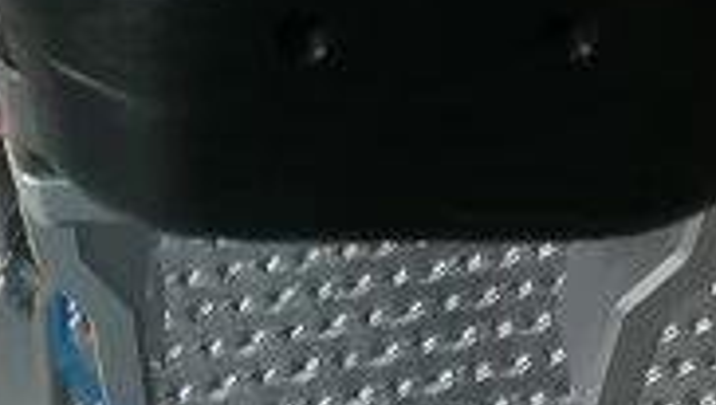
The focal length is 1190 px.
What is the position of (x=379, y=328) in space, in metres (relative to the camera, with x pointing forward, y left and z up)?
(0.402, -0.007, -0.042)

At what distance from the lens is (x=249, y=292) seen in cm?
40.2

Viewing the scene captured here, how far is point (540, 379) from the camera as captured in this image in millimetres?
401

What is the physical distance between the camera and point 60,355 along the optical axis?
27.9 centimetres

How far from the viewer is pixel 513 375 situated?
400 millimetres

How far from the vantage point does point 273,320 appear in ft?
1.301

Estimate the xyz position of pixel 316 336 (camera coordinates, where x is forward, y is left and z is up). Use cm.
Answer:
(39.6, 1.4, -4.4)

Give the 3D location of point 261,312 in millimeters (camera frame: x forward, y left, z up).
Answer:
(398, 32, -37)

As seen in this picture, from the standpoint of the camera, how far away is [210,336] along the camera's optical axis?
0.388 meters

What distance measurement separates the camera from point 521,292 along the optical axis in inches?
16.60

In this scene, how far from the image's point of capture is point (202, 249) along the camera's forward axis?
1.345 feet

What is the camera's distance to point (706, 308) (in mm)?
432
